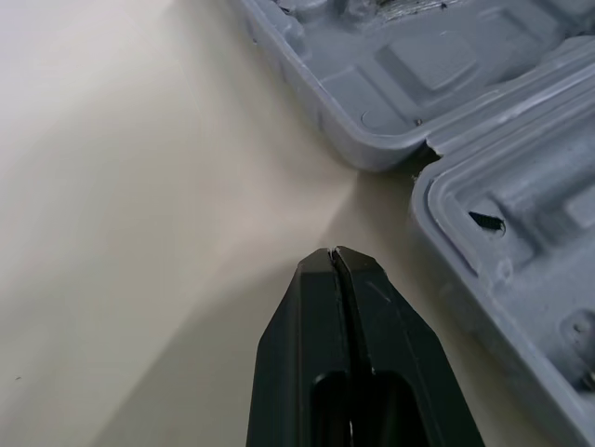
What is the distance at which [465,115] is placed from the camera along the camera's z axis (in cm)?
10.5

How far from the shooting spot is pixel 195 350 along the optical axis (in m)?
0.096

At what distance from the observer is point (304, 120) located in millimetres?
125

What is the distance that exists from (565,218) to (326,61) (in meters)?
0.092

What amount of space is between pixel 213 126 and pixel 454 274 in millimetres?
89

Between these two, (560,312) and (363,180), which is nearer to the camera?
(560,312)

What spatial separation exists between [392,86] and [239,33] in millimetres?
64

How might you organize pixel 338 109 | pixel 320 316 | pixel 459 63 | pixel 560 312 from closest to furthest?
pixel 320 316, pixel 560 312, pixel 338 109, pixel 459 63

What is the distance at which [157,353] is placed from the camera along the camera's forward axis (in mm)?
96

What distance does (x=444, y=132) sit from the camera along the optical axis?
0.335 ft

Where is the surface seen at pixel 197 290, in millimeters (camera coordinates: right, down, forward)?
(-29, 18, 102)

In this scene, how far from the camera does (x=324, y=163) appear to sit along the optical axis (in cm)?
11.8

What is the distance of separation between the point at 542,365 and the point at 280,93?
109 millimetres

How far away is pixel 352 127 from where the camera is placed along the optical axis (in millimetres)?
106

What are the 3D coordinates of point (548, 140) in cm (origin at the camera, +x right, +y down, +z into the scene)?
(7.3, -2.5, 10.7)

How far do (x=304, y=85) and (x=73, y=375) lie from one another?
0.105m

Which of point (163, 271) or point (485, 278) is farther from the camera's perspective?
point (163, 271)

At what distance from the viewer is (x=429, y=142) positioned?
0.101m

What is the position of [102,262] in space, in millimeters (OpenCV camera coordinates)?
(-58, 11, 107)

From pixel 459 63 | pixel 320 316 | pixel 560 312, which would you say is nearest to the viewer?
pixel 320 316

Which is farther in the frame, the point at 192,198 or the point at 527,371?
the point at 192,198

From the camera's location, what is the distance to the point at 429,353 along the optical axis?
0.201 ft

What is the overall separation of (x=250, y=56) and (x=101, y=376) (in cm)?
11.6
